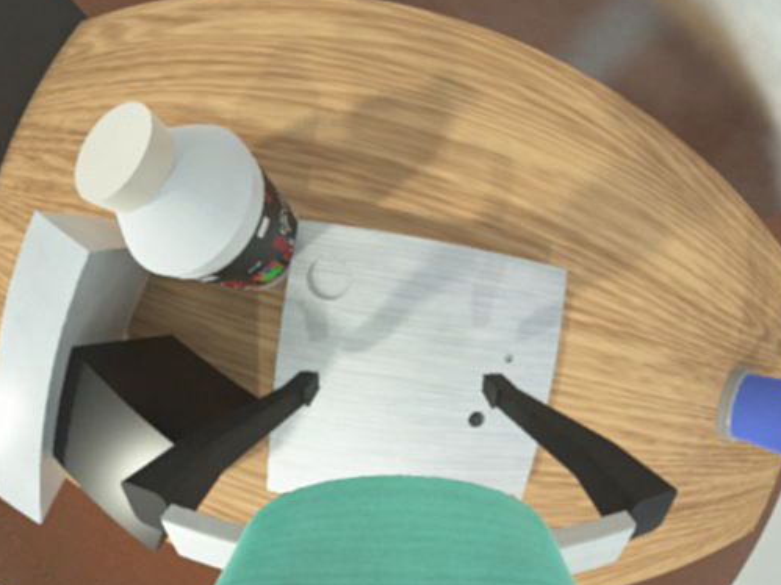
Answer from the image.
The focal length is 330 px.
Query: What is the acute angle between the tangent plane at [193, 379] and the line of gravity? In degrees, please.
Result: 0
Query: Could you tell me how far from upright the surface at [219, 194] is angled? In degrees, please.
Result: 32
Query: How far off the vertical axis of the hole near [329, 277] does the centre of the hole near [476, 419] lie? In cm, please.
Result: 11.6
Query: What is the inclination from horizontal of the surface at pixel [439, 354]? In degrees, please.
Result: 0
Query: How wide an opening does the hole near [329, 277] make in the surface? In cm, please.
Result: 2.5
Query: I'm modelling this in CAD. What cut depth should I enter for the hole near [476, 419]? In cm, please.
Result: 1.4
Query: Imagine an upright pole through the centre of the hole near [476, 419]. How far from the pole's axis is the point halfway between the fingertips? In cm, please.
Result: 5.6
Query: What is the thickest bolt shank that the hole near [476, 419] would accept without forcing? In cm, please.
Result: 1.0
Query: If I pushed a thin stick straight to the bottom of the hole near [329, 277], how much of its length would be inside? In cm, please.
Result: 0.3
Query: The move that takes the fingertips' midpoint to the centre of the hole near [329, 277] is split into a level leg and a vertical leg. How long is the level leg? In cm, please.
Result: 6.2
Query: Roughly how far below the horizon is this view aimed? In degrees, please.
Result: 85
